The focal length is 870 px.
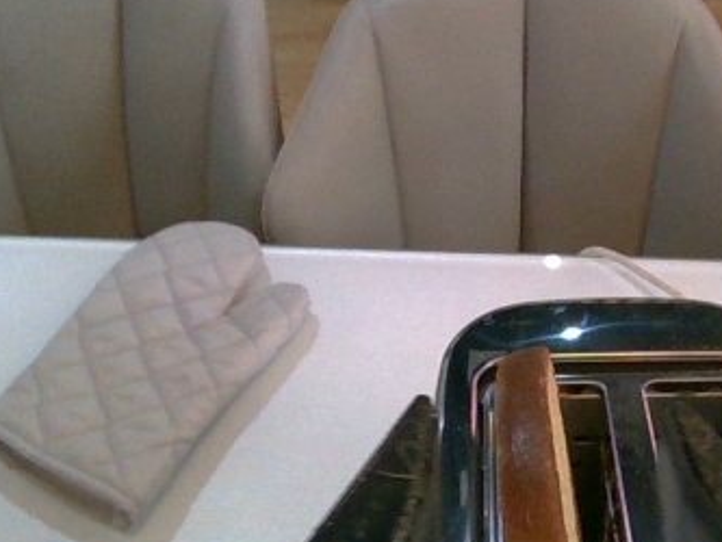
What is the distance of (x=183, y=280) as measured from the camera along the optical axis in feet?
2.279

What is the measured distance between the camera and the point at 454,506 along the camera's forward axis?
1.013 feet

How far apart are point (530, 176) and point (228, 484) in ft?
1.537

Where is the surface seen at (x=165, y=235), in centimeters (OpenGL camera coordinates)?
(-16.1, 3.1, -75.0)

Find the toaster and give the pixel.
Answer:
(651, 423)

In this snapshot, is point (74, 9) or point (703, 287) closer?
point (703, 287)

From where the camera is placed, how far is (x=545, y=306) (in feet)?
1.268

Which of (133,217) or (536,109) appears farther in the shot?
(133,217)

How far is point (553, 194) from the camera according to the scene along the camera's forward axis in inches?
34.63

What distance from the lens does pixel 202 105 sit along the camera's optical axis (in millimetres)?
930

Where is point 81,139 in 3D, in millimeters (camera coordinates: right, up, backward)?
(-313, 150, -1020)

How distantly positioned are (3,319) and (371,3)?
43.4 cm

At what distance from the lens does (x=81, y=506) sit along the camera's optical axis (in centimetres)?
57.1

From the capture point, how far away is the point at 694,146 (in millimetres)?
792

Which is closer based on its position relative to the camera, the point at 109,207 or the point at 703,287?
the point at 703,287

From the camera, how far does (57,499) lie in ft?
1.896

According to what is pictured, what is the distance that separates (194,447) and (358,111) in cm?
37.4

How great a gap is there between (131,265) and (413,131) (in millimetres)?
307
